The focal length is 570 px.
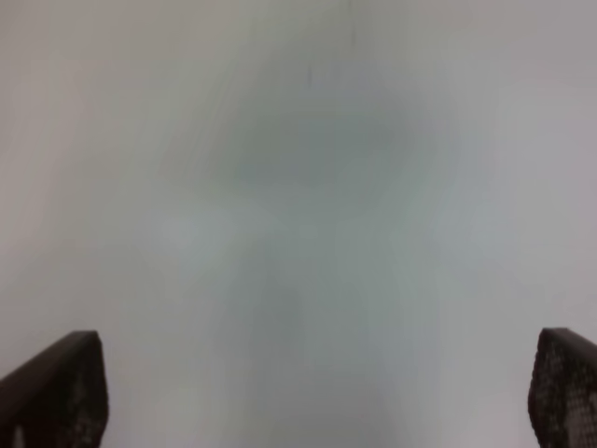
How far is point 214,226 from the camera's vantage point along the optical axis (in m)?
0.360

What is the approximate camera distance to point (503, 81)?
38.9 cm

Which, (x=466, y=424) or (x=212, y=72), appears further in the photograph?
(x=212, y=72)

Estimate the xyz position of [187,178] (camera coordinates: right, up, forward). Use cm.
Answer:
(-7.3, 3.0, 37.1)

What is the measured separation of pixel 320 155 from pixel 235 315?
0.386ft

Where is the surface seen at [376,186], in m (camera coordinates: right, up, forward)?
(0.049, 0.025, 0.367)

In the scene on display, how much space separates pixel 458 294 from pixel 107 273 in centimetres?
21.3

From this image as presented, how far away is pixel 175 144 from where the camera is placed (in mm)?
378

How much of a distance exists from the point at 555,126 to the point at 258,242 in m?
0.210

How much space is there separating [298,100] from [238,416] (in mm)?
206

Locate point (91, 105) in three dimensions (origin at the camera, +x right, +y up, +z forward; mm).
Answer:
(-141, 81, 388)

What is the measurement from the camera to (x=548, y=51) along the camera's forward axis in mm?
395

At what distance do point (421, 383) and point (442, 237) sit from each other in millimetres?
90

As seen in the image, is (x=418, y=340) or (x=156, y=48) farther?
(x=156, y=48)

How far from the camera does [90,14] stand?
0.408 metres

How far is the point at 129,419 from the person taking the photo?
319 mm

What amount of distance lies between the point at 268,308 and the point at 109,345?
0.309ft

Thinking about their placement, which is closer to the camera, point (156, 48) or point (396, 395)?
point (396, 395)

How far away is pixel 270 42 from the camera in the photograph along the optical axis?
401 mm

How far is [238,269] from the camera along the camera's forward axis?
350mm

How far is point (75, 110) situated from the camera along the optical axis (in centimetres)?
38.7
